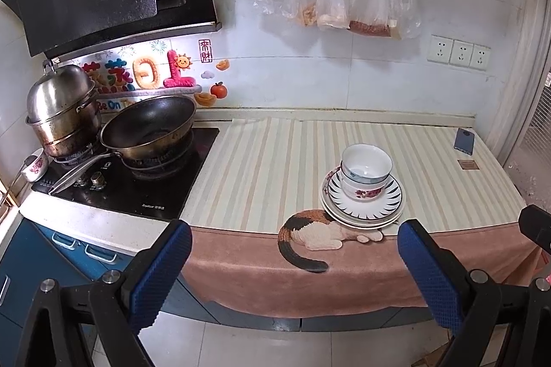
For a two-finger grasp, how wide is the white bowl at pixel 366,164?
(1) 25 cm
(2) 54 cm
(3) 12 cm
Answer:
3
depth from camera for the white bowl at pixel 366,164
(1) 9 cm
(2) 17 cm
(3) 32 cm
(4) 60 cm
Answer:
4
